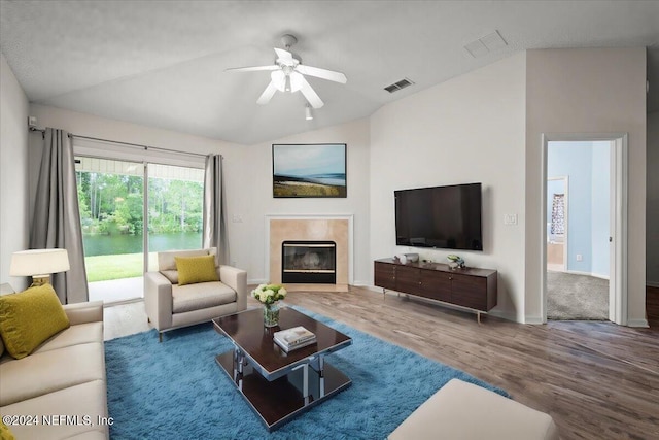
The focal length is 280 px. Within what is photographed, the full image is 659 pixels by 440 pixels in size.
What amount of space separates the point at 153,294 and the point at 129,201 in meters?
2.11

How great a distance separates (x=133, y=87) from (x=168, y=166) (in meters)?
1.48

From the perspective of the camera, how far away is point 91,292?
158 inches

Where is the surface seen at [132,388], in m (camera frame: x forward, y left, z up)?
(2.06, 1.43, -1.23)

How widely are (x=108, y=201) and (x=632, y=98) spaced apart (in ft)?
22.0

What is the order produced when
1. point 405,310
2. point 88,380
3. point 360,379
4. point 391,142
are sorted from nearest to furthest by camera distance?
point 88,380 → point 360,379 → point 405,310 → point 391,142

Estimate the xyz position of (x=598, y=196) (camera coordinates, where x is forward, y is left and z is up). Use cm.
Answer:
(539, -513, 45)

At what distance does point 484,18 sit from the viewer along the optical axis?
257cm

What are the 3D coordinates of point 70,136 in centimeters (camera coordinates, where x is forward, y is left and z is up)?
(366, 335, 108)

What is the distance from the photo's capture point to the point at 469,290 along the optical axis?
330 cm

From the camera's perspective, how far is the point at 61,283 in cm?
349

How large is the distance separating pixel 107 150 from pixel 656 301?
8.09 metres

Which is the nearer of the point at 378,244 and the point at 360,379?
the point at 360,379

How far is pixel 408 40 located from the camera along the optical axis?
2895 mm

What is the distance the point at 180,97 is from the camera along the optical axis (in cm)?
373

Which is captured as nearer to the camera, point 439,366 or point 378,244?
point 439,366

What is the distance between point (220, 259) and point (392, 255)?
297 centimetres

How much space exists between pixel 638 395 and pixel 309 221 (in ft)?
14.0

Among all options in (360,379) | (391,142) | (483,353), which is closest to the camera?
(360,379)

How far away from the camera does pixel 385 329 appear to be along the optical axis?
3158mm

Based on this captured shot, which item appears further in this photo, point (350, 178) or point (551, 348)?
point (350, 178)

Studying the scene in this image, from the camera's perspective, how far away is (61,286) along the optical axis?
348 centimetres

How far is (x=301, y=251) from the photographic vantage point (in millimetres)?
5293
